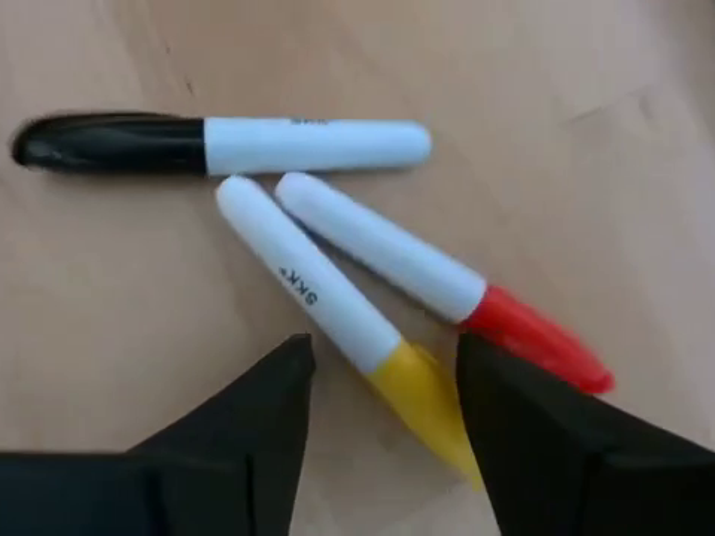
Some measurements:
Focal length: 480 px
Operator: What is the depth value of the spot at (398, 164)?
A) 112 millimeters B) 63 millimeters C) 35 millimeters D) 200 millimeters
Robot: A
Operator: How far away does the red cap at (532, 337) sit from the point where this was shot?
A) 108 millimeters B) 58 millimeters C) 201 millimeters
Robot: A
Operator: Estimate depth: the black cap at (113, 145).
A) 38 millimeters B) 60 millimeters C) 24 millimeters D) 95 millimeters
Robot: D
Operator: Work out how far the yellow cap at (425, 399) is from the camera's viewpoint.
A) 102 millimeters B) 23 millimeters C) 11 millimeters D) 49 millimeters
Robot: A
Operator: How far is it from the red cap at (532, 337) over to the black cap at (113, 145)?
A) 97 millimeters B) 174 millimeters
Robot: A
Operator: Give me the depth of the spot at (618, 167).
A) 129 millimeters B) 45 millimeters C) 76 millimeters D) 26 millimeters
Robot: A
